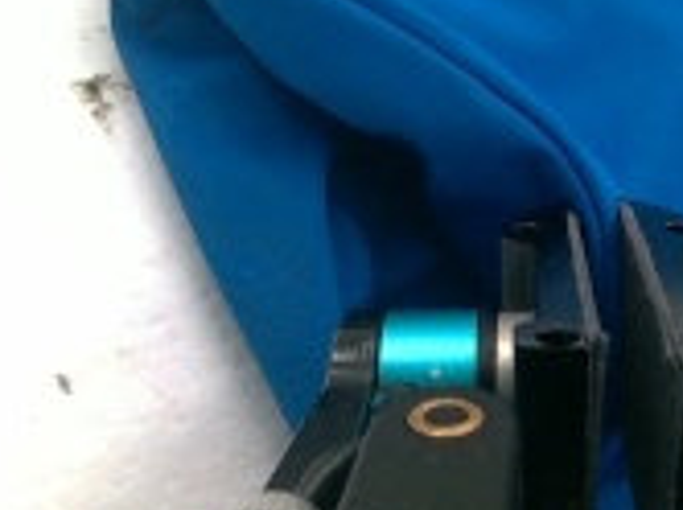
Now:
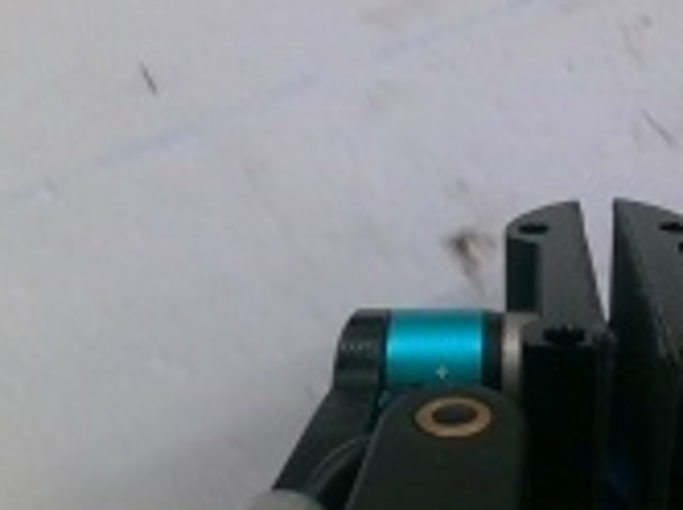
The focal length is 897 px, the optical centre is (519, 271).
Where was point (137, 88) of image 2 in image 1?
out of view
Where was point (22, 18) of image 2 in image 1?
out of view
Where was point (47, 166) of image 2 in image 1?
out of view
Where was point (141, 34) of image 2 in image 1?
out of view
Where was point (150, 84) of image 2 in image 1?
out of view
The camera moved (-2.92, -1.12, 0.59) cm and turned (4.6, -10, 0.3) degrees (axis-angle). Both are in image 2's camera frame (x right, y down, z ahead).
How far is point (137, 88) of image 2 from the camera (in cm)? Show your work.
Match in image 1: out of view, so can't triangulate
Depth by eye ≈ 14.2 cm
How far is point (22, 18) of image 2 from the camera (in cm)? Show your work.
Match in image 1: out of view, so can't triangulate
Depth by eye ≈ 14.6 cm
